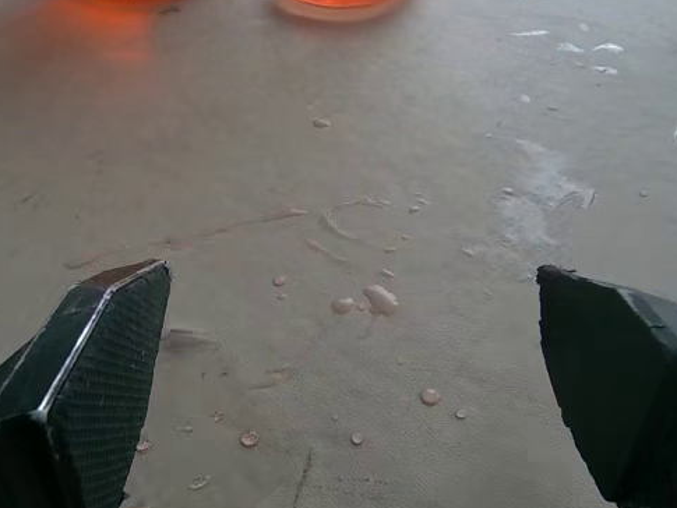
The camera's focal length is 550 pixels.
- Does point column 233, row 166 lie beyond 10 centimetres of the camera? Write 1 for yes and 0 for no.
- 1
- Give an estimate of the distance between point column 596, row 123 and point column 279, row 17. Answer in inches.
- 5.1 inches
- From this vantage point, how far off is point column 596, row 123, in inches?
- 7.1 inches
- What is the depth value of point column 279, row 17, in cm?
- 22.9 centimetres
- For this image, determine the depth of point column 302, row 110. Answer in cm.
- 18.7 centimetres
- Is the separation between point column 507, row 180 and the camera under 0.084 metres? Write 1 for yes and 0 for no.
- 0
